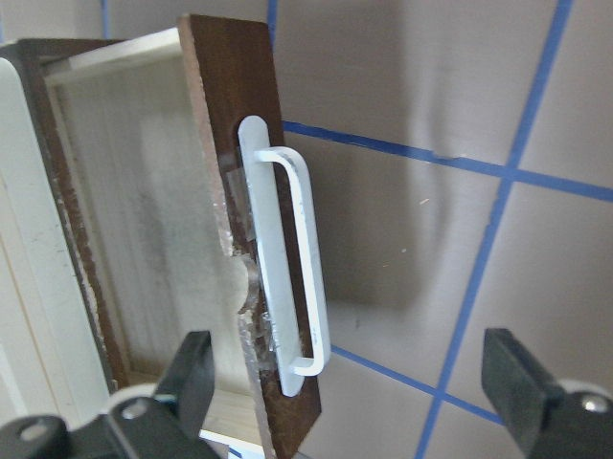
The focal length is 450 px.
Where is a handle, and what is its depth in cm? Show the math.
Position in the image: (259, 153)
Edges: (258, 257), (317, 248)
Size in the image = √((317 − 258)² + (257 − 248)²) = 60 px
True size ≈ 3.9 cm
Depth = focal length × true size / size in the image = 450 × 3.9 / 60 = 29.2 cm
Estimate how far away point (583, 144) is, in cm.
32.5
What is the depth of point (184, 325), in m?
0.41
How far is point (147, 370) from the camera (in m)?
0.46
